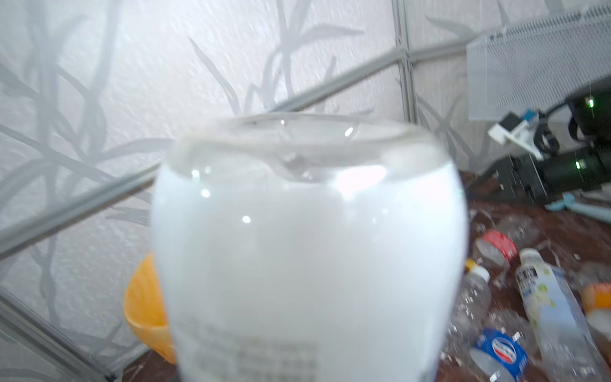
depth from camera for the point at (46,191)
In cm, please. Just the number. 45.6
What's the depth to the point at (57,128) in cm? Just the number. 44.1
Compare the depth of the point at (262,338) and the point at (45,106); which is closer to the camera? point at (262,338)
